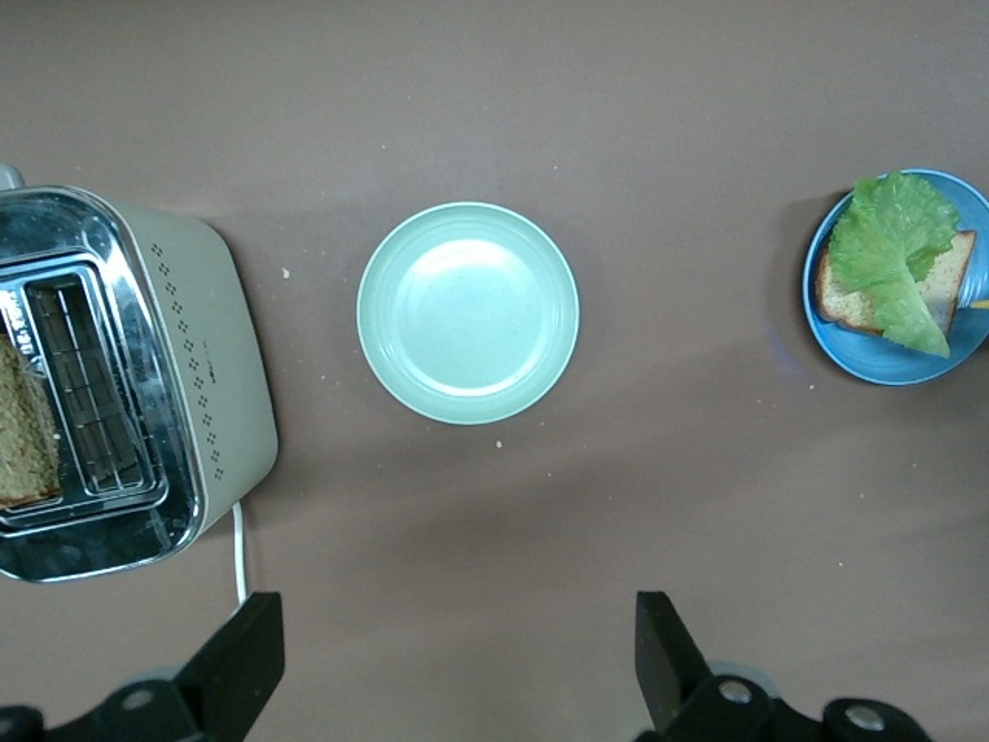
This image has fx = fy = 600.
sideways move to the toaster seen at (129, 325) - 22.0 centimetres to the left
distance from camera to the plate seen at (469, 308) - 55.4 centimetres
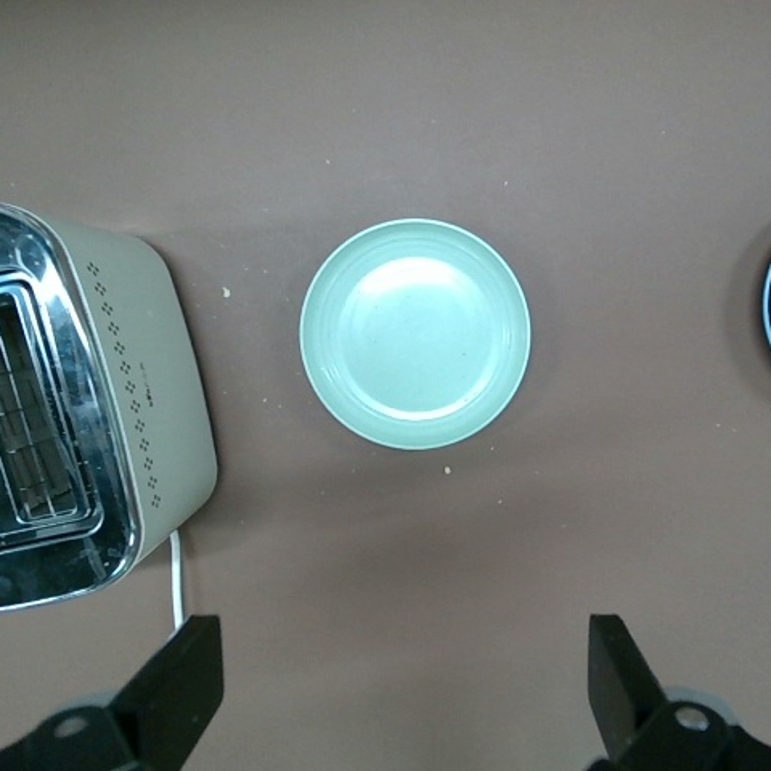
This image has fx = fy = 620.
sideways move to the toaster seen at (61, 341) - 22.0 centimetres to the left
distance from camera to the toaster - 37.0 centimetres
